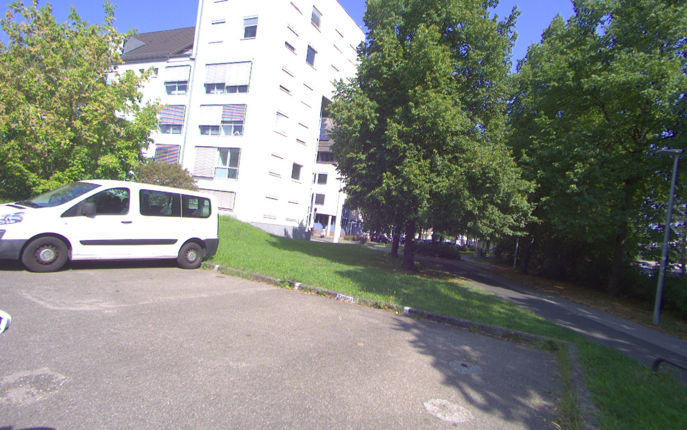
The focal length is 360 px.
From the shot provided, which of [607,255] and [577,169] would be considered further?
[607,255]

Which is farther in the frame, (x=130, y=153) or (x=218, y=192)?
(x=218, y=192)

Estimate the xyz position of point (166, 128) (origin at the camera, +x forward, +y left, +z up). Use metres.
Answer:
(30.19, 14.85, 6.97)

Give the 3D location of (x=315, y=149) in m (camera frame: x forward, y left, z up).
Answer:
(30.92, 2.41, 5.43)

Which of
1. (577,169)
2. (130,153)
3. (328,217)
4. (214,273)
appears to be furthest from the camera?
(328,217)

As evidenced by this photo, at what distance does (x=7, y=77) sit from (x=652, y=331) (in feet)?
72.6

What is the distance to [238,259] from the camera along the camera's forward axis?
10.6 metres

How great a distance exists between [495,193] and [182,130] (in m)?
25.3

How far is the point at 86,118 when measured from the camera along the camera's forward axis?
12.9 meters

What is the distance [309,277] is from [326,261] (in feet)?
14.8

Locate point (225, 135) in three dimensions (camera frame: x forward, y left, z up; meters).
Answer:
(27.24, 8.91, 5.78)

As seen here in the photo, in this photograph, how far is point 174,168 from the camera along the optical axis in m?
23.2

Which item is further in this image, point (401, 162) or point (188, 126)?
point (188, 126)

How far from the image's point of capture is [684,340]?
26.2ft

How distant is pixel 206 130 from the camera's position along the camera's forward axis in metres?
29.0

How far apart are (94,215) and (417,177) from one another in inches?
331

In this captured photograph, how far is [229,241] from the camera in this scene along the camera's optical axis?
15288mm

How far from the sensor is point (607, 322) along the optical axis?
29.2ft

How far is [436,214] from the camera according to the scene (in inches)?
462

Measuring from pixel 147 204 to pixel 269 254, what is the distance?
5.22m

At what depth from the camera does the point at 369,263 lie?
15.9m

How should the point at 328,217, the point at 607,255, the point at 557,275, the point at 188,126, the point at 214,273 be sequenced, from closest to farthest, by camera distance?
the point at 214,273
the point at 607,255
the point at 557,275
the point at 188,126
the point at 328,217

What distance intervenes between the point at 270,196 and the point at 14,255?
67.5 feet
